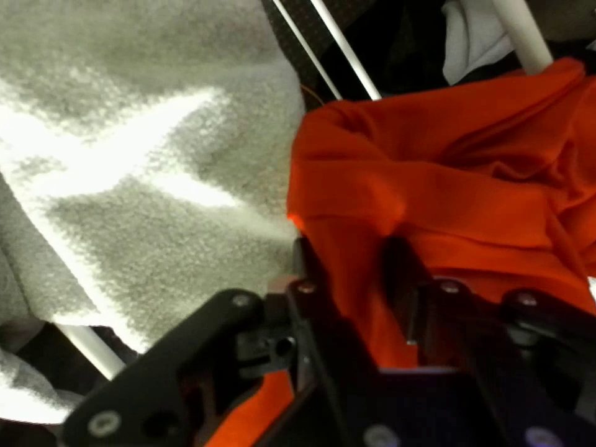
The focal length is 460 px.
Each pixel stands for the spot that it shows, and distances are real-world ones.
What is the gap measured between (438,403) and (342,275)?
0.212 ft

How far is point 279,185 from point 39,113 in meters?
0.086

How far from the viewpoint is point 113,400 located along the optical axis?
0.084 meters

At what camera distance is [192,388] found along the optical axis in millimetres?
93

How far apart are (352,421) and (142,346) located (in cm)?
13.1

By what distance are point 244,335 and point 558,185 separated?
12.8cm

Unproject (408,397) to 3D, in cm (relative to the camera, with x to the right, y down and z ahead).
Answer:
(2.1, 3.3, 8.9)

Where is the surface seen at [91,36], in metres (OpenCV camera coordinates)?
(-0.068, -0.062, 0.147)

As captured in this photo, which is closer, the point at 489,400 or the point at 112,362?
the point at 489,400

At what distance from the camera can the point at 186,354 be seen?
0.320 ft

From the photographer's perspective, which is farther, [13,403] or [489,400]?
[13,403]

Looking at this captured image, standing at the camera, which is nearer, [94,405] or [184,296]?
[94,405]

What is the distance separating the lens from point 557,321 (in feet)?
0.378

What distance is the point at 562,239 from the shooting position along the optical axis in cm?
16.6

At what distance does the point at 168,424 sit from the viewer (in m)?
0.082

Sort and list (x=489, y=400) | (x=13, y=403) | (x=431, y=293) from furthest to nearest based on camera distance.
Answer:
(x=13, y=403)
(x=431, y=293)
(x=489, y=400)

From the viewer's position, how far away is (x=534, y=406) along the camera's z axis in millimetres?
78

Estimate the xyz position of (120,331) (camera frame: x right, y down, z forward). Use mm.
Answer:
(-72, 43, 179)

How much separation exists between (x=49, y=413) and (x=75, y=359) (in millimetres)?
26

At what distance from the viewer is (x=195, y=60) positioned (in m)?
0.163

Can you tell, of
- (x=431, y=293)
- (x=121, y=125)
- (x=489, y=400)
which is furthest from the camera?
(x=121, y=125)

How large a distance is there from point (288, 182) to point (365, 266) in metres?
0.044

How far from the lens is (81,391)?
212 millimetres
